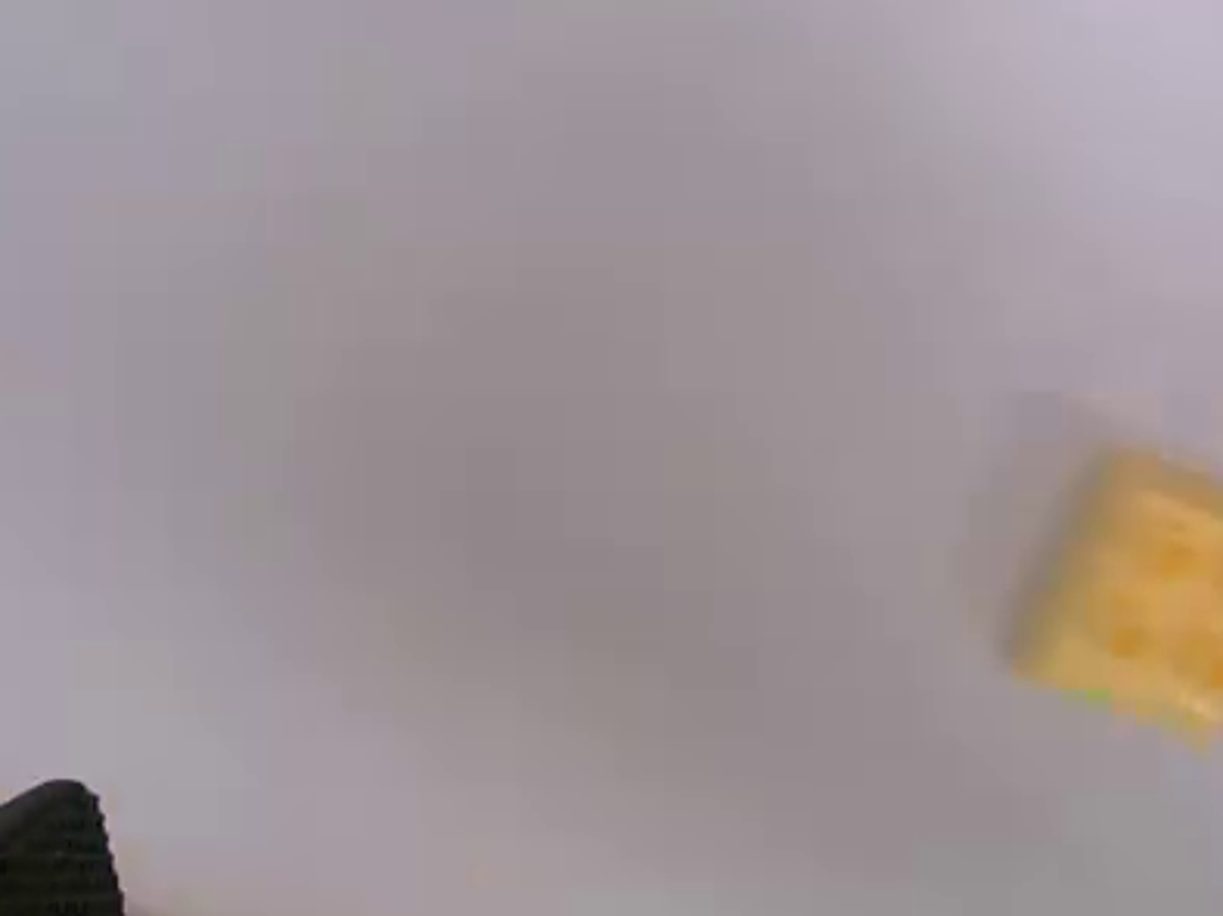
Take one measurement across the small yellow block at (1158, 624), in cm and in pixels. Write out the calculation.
True size: about 4.3 cm
Edge pixels: (1128, 710), (1211, 479)
Size in the image = sqrt((1211 - 1128)^2 + (710 - 479)^2) = 245 px
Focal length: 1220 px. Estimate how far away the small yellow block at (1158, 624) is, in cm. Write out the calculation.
Distance from the camera = focal length * true size / size in the image = 1220 * 4.3 / 245 = 21.4 cm
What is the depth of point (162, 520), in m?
0.247
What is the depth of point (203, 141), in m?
0.217
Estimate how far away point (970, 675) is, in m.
0.228
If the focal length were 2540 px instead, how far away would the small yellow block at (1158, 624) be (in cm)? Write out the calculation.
Distance from the camera = focal length * true size / size in the image = 2540 * 4.3 / 245 = 44.6 cm
